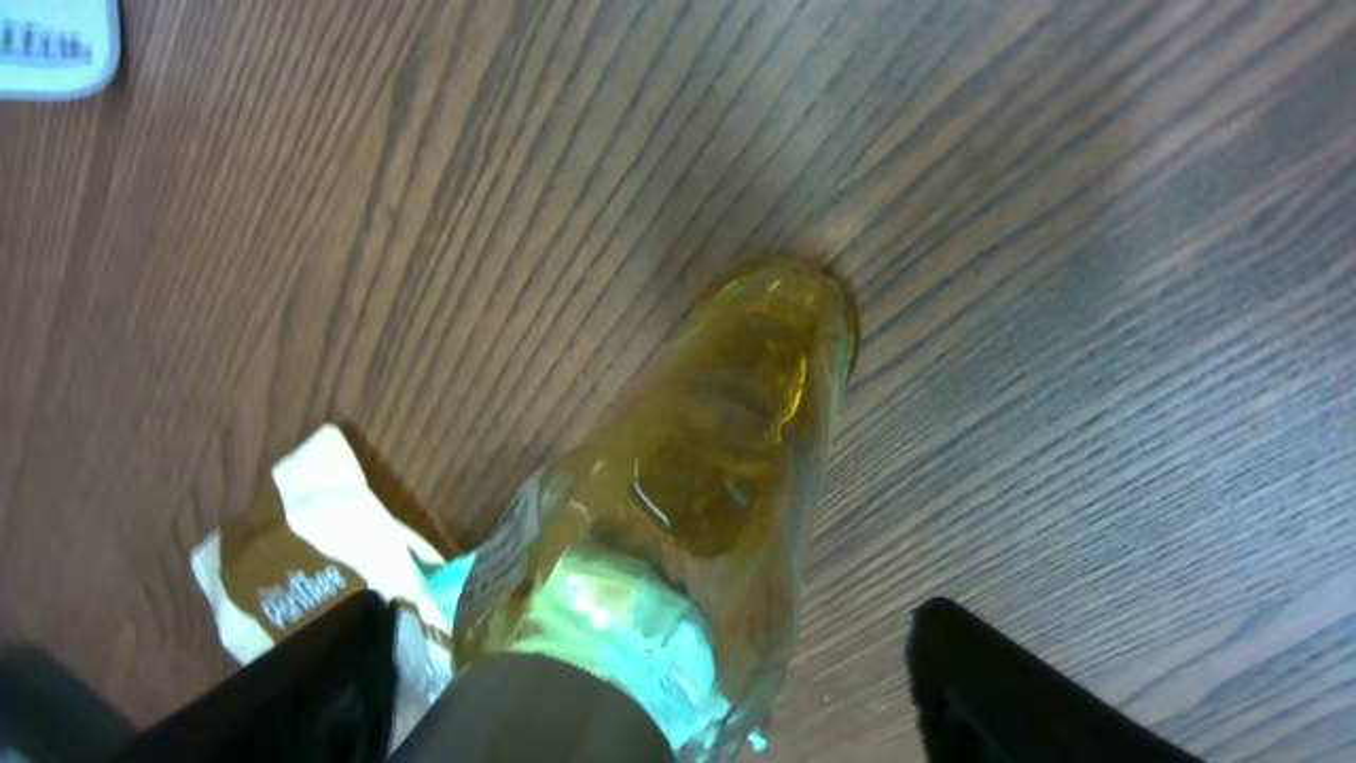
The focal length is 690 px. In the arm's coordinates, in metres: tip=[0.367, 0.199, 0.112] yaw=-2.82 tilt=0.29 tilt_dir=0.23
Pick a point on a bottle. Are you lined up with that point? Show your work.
Bottle: at (632, 581)
Going straight down, the gripper lands at: (792, 346)
Gap right in the picture ≈ 0.000 m
Gap up in the picture ≈ 0.020 m, after correcting for the viewing angle (in raw pixels, the point is below the landing spot)
Picture right, in the arm's axes = (cos(yaw), sin(yaw)) = (cos(-2.82), sin(-2.82)) = (-0.949, -0.316)
Picture up, in the arm's axes = (-sin(yaw), cos(yaw)) = (0.316, -0.949)
Move = gap right * picture right + gap up * picture up = 0.000 * (-0.949, -0.316) + 0.020 * (0.316, -0.949) = (0.006, -0.019) m
Target = tip + move = (0.367, 0.199) + (0.006, -0.019) = (0.373, 0.180) m
Length of the move = sqrt(0.006^2 + (-0.019)^2) = 0.01992 m
Lined up (within 0.02 m)? 0.01992 < 0.02, so yes
